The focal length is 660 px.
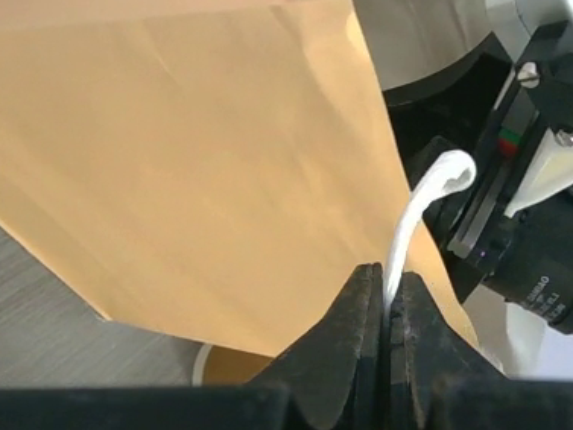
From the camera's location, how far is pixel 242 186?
21.8cm

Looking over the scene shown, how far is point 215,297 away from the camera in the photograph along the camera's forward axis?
1.017 ft

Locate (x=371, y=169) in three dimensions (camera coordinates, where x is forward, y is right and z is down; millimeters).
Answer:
(176, 23, -12)

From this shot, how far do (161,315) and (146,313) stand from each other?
0.051 feet

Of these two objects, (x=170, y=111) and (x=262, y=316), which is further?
(x=262, y=316)

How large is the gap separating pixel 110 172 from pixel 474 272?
142 mm

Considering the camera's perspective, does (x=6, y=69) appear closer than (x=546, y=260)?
No

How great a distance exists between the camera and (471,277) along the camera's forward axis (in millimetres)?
203

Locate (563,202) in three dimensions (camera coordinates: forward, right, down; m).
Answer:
(0.197, 0.088, -0.004)

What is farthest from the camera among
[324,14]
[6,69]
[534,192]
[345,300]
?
[6,69]

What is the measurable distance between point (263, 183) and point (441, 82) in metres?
0.074

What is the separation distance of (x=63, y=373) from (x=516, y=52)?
0.347m

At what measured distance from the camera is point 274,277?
26.2cm

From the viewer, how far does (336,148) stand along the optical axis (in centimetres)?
17.8

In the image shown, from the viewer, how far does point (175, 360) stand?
48.6 cm

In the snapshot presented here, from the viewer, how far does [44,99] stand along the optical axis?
0.241 metres

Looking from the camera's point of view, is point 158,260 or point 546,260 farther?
point 158,260

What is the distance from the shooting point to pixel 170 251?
11.46 inches

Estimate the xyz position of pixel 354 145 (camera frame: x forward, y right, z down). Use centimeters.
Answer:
(17.2, 1.8, -1.8)

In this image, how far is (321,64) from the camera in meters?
0.157

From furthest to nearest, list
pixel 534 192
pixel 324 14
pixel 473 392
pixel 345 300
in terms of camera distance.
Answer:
pixel 534 192 > pixel 324 14 > pixel 345 300 > pixel 473 392

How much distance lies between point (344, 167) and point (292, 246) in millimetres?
59

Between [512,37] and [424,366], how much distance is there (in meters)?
0.097
